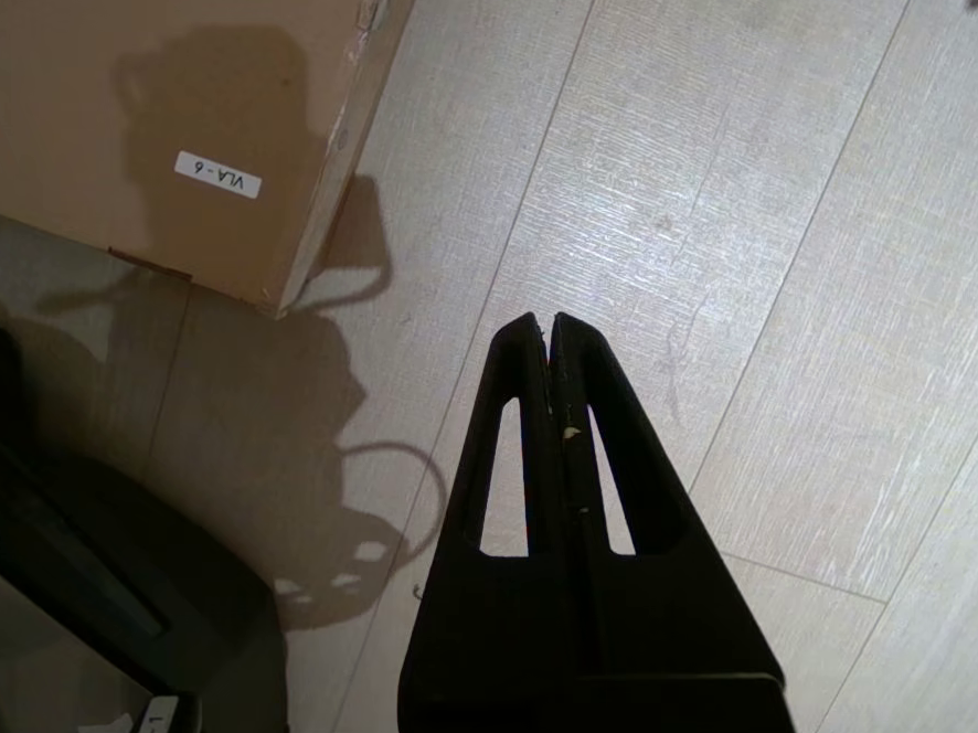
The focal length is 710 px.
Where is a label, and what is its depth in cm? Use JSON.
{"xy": [219, 174], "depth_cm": 33.1}
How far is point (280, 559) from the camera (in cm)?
54.9
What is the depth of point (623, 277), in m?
0.49
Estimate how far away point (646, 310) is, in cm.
50.0
